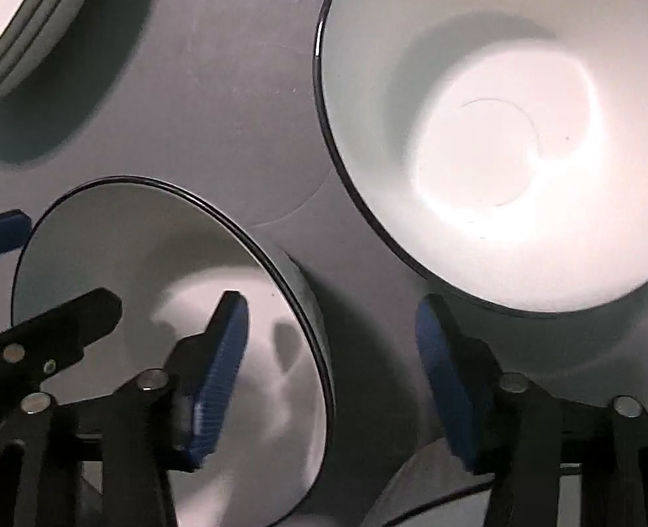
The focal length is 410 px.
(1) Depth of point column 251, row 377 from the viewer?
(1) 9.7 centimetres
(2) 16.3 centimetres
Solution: 2
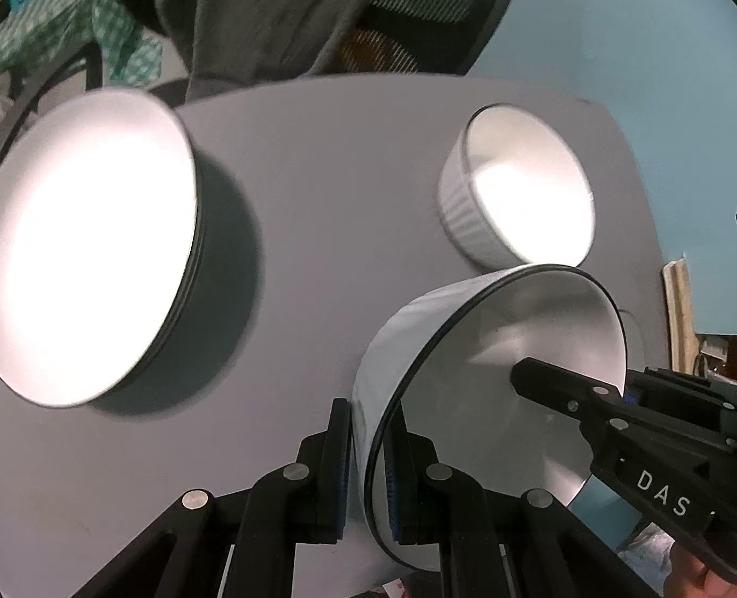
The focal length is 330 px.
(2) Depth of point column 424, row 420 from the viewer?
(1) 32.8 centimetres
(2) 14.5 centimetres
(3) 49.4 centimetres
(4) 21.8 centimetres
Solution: 2
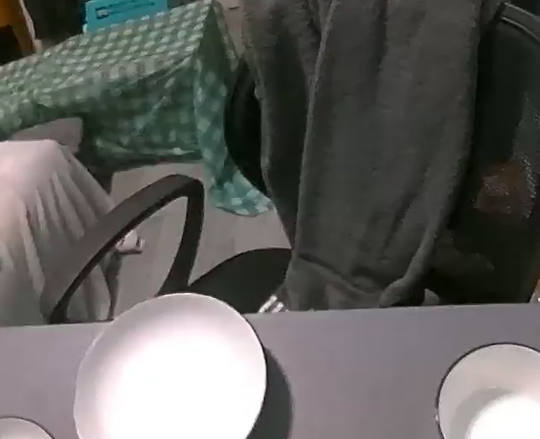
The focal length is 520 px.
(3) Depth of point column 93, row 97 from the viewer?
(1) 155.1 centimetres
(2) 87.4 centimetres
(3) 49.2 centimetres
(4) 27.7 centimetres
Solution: 1
